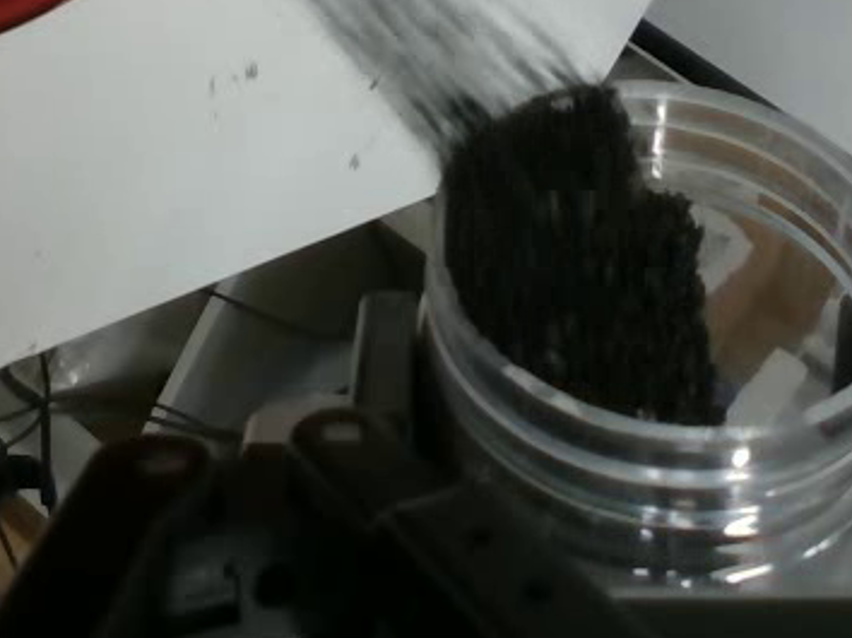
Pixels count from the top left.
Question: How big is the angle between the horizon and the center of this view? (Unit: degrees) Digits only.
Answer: 15

